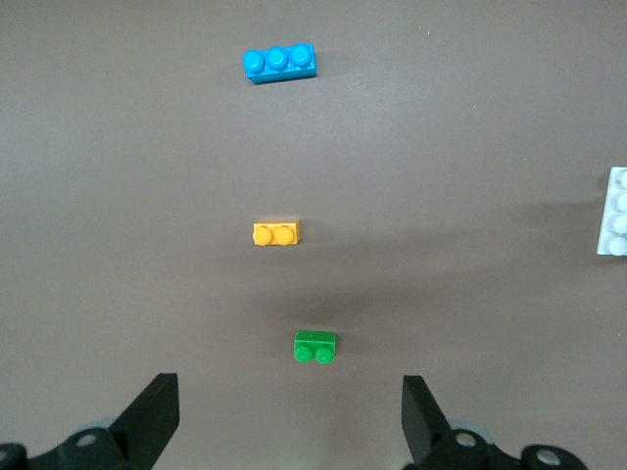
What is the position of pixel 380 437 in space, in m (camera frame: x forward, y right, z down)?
(0.647, 0.110, 0.339)

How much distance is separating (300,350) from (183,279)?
22.1 cm

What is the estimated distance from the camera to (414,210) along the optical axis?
0.565m

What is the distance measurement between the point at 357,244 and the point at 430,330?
0.182m

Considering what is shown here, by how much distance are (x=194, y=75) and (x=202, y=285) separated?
0.320m

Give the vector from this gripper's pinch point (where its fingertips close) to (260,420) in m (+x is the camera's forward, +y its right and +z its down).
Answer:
(0.493, -0.088, 0.254)

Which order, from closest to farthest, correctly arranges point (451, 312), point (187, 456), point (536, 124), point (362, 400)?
1. point (536, 124)
2. point (451, 312)
3. point (362, 400)
4. point (187, 456)

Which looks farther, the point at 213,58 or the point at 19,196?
the point at 19,196

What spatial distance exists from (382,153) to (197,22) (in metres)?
0.323

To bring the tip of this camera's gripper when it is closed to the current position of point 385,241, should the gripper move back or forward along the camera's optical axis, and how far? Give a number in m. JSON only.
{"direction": "forward", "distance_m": 0.414}

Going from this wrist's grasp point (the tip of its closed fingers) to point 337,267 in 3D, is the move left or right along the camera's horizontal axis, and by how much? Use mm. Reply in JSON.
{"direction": "right", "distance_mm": 43}

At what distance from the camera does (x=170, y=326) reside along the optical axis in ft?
2.080

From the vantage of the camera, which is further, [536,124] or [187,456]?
[187,456]

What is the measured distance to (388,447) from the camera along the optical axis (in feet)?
2.131

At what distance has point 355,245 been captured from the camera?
22.95 inches

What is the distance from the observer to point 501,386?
61.1 cm

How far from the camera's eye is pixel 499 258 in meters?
0.570

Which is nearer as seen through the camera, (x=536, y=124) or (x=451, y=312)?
(x=536, y=124)

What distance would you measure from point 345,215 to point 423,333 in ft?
0.742

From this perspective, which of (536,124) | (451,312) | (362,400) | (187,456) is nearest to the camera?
(536,124)

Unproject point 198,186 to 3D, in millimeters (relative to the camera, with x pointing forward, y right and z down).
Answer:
(583, -182, -81)

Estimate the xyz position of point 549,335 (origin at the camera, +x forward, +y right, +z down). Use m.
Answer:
(0.588, 0.363, 0.150)

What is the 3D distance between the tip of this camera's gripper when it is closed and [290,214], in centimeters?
42.9

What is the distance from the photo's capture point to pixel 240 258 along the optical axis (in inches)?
23.64

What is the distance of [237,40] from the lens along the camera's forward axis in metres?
0.536

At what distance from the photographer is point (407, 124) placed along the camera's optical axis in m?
0.542

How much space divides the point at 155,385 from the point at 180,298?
37.0cm
